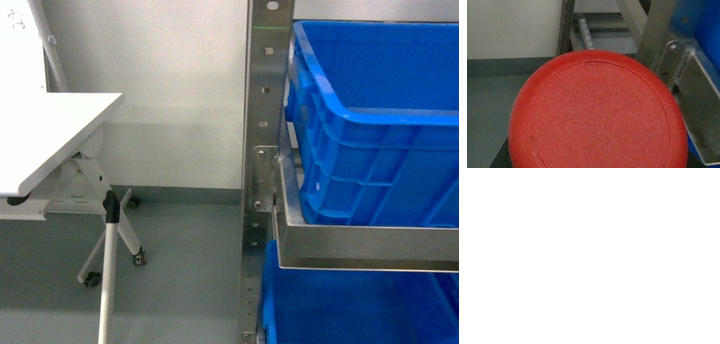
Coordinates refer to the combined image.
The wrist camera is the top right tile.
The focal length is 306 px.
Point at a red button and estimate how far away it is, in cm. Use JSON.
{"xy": [599, 134], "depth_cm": 6.4}
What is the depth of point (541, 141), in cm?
6.2
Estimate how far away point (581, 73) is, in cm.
6.9
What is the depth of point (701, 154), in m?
0.43
